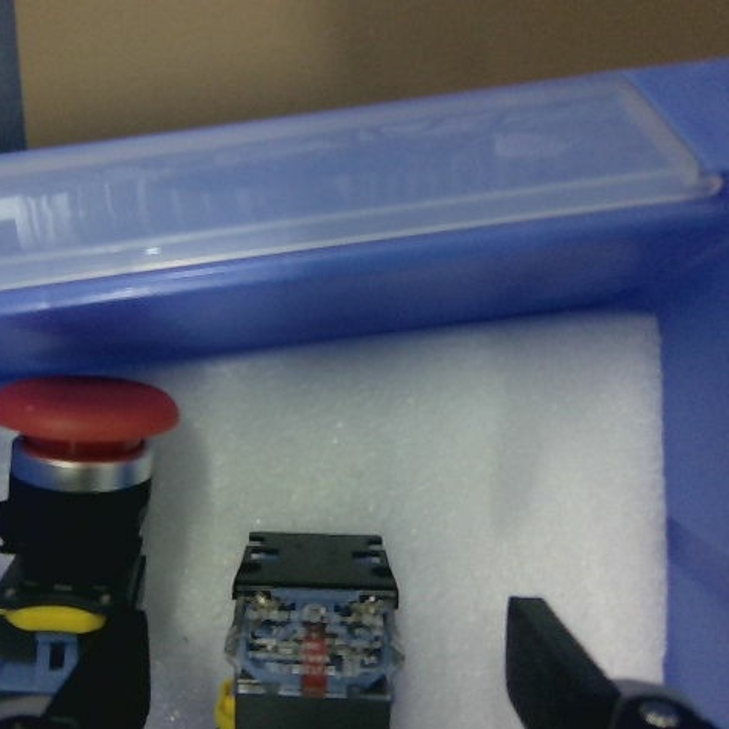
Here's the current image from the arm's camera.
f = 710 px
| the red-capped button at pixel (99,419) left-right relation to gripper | Left |
